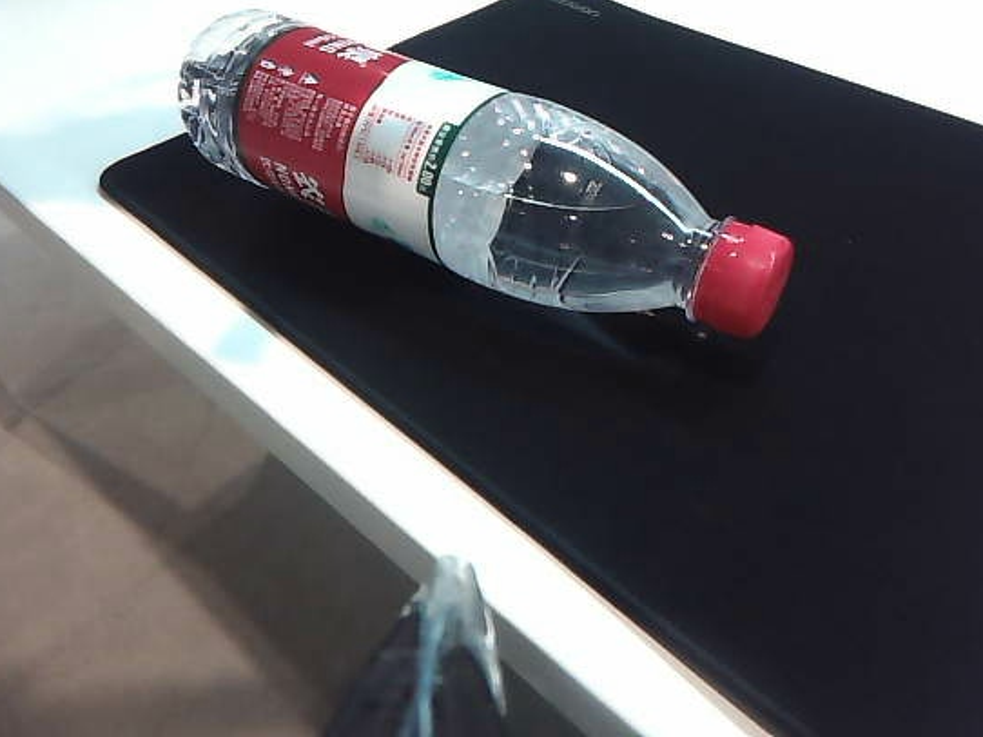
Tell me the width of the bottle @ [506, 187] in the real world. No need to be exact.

0.06 m.

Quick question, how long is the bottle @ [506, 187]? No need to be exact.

0.22 m.

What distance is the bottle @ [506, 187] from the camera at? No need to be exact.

0.25 m.

